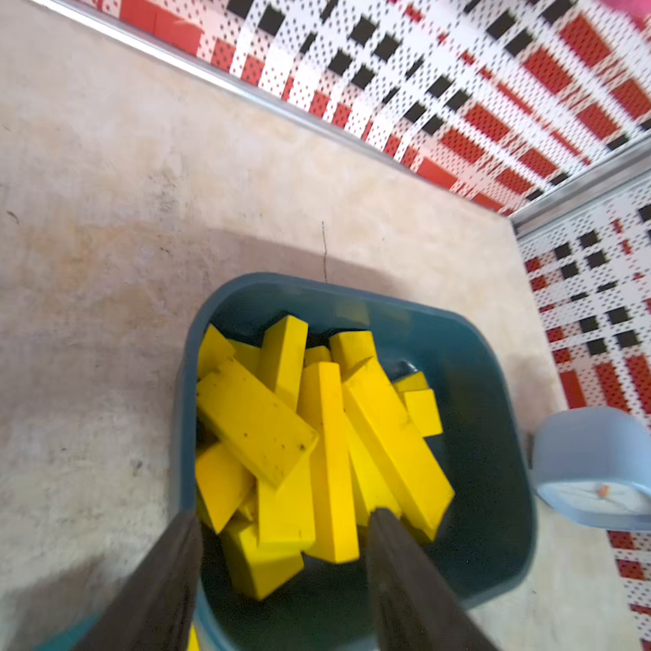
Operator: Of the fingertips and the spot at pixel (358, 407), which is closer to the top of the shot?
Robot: the spot at pixel (358, 407)
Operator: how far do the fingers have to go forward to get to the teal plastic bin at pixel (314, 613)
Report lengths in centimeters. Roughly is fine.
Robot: ~4 centimeters
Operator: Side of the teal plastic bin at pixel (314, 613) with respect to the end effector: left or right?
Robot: right
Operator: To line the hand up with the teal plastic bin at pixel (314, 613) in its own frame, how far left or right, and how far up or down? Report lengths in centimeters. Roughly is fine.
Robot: right 2 centimeters, down 12 centimeters
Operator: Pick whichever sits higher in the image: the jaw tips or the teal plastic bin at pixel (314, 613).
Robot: the jaw tips
